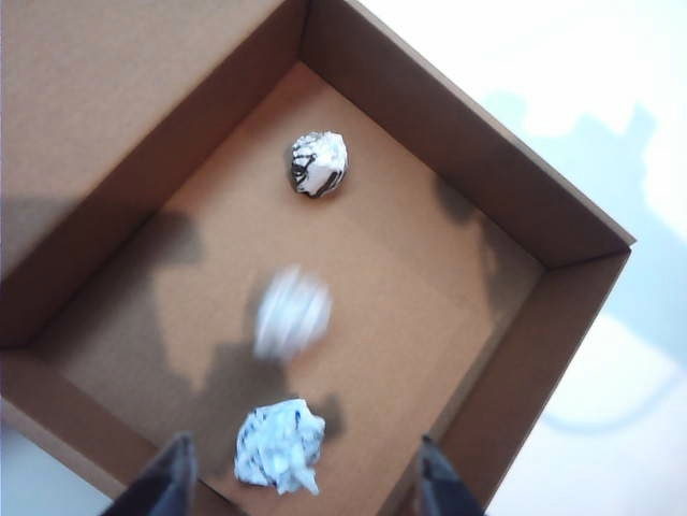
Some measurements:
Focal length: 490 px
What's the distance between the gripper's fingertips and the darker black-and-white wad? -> 6.3 inches
